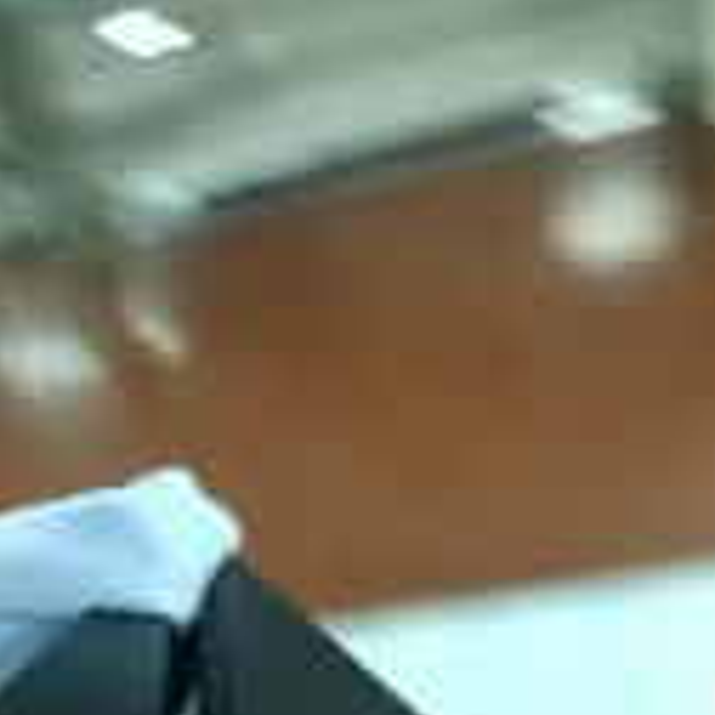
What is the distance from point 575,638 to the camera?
2.640 feet

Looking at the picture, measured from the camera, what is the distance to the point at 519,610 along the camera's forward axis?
830mm

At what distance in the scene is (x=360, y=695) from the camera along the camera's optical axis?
0.476 ft

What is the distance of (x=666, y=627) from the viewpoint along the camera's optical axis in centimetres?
80.0

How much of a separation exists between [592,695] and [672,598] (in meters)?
0.085

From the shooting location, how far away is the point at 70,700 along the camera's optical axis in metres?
0.137

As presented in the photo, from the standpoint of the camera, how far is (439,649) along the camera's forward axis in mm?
819

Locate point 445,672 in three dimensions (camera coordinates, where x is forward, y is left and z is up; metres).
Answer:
(0.803, -0.052, -0.190)

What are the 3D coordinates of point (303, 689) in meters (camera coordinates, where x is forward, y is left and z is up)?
(0.144, 0.006, -0.037)

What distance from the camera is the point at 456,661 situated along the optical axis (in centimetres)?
80.8

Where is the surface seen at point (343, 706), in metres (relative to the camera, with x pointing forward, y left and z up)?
(0.141, 0.002, -0.037)

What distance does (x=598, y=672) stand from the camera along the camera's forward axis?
30.77 inches

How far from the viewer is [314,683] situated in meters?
0.146
